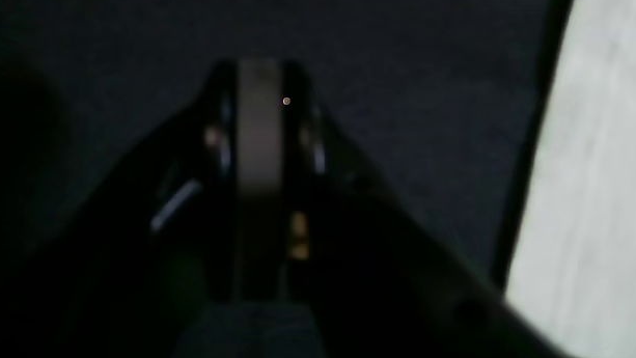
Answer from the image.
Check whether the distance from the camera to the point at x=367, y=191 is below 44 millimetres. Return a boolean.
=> false
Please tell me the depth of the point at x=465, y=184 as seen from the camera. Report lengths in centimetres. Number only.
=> 18
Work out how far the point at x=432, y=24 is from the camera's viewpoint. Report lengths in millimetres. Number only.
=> 181
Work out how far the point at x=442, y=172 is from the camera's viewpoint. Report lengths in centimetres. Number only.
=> 18
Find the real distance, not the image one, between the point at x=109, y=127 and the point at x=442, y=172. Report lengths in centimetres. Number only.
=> 11
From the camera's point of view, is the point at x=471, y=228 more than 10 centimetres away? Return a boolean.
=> true
